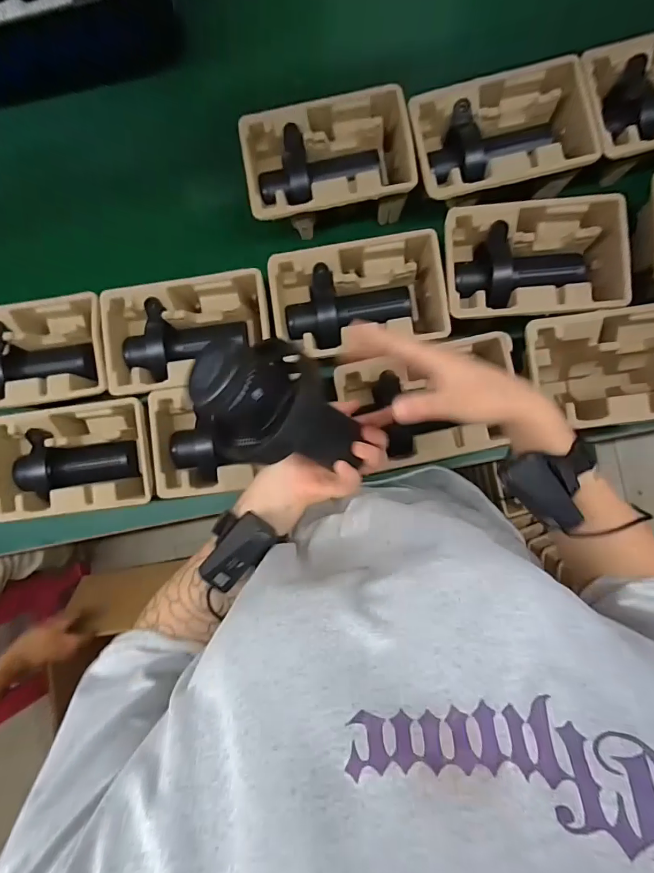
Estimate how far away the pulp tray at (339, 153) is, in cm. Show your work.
Endpoints: (245, 179), (414, 147)
True span ≈ 25.1 cm
Span in the image = √((414 - 245)² + (179 - 147)²) = 172 px
Focal length ≈ 420 px
Distance from the camera = focal length · true span / span in the image = 420 · 25.1 / 172 = 61.3 cm
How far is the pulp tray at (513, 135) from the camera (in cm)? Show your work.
Endpoints: (418, 163), (594, 120)
True span ≈ 25.4 cm
Span in the image = √((594 - 418)² + (163 - 120)²) = 181 px
Distance from the camera = focal length · true span / span in the image = 420 · 25.4 / 181 = 58.9 cm
